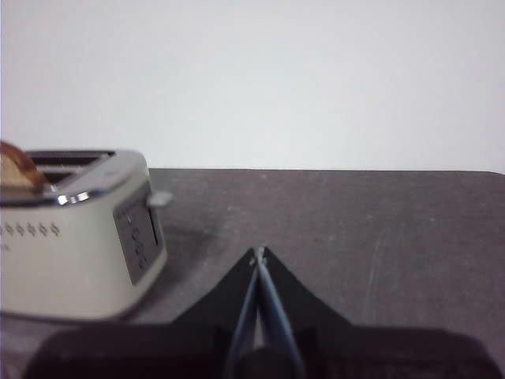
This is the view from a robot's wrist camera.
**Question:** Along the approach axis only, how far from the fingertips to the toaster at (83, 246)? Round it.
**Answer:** 22 cm

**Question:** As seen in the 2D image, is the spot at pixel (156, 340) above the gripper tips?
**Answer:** No

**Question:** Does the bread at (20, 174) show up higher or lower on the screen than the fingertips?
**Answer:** Higher

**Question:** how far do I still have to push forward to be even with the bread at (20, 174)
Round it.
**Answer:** 25 cm

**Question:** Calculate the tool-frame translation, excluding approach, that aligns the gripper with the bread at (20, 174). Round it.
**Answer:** Left: 25 cm and down: 5 cm

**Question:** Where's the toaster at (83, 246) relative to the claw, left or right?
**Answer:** Left

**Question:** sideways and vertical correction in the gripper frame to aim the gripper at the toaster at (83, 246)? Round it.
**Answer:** Left: 18 cm and down: 12 cm

